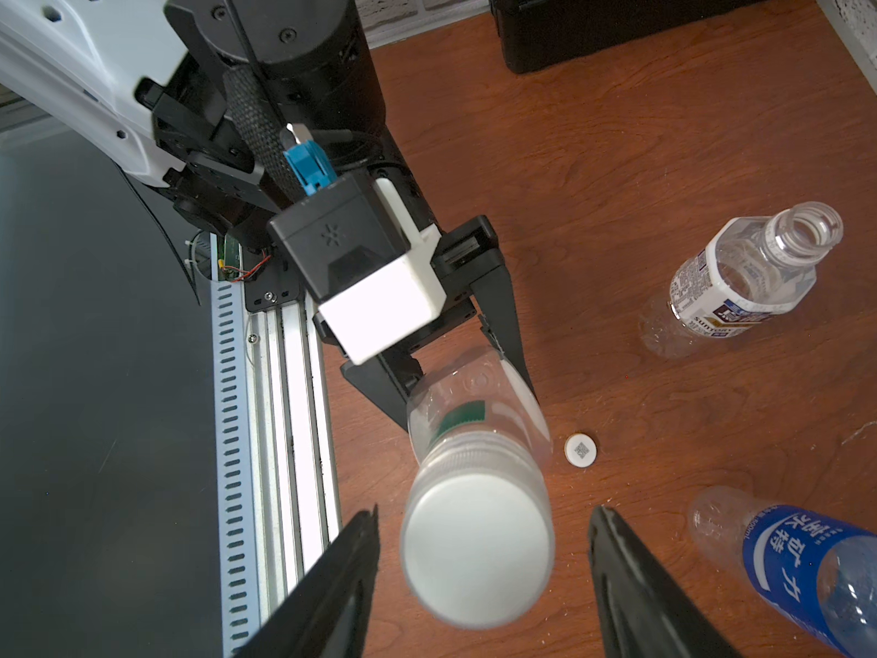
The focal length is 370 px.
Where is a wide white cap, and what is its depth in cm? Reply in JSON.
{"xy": [478, 522], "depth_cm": 8.7}
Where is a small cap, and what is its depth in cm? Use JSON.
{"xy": [580, 448], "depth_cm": 36.9}
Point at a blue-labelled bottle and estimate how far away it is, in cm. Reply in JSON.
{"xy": [843, 583], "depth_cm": 18.9}
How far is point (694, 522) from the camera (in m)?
0.345
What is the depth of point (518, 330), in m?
0.183
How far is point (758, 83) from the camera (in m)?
0.451
